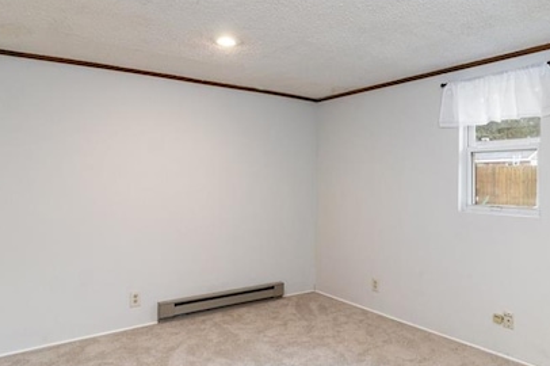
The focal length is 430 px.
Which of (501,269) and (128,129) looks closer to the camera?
(501,269)

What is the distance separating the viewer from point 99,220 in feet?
12.2

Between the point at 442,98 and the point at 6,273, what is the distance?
12.0ft

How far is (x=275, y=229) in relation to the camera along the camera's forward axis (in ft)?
15.5

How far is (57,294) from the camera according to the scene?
3.56 metres

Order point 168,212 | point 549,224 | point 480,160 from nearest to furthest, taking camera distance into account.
point 549,224 < point 480,160 < point 168,212

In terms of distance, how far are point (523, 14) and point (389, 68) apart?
4.23 feet

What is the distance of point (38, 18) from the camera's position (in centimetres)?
261

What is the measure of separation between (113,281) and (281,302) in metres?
1.66

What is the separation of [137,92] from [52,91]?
25.6 inches

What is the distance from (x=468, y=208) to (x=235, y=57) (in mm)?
2212

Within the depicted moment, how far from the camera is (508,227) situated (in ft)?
10.0

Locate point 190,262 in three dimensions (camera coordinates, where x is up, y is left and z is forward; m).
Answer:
(-0.75, 0.79, 4.17)

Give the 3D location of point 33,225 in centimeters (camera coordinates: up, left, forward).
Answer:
(-32, 183, 346)

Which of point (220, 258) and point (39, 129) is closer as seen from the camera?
point (39, 129)

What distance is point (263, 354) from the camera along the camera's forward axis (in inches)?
127

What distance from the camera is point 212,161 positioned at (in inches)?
169

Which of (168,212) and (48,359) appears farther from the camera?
(168,212)

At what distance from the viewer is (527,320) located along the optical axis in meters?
2.92

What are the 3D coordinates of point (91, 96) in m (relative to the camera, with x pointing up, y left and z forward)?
(0.72, 1.50, 3.66)

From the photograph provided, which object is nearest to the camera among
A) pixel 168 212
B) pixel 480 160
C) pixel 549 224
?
pixel 549 224

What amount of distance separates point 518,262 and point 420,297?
968 mm

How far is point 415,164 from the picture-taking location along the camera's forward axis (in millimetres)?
3768
